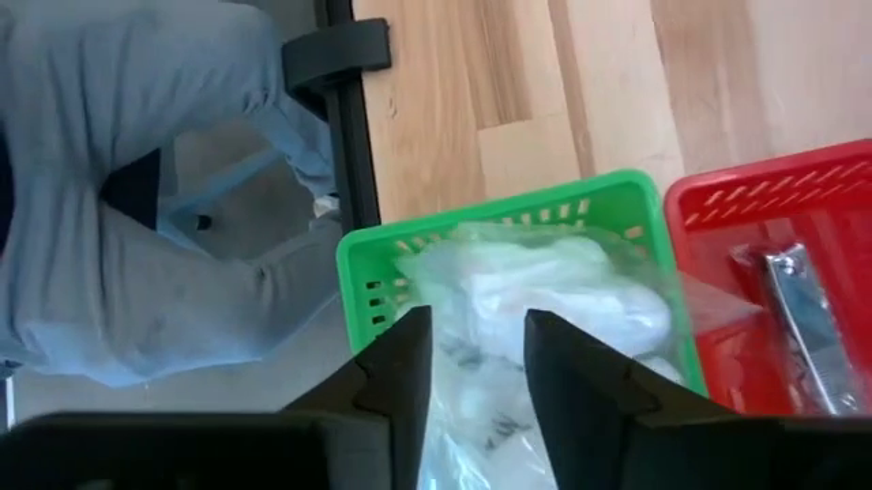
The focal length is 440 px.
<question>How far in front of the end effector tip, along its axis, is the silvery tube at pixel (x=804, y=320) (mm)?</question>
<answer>Something like 51 millimetres.</answer>
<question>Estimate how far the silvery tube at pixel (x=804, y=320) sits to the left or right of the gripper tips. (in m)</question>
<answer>Should be 0.130 metres right.</answer>
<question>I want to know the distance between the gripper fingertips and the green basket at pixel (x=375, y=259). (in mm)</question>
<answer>I'd put it at 72 millimetres.</answer>
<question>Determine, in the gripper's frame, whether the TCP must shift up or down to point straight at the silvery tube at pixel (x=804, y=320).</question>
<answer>Move the gripper down.</answer>
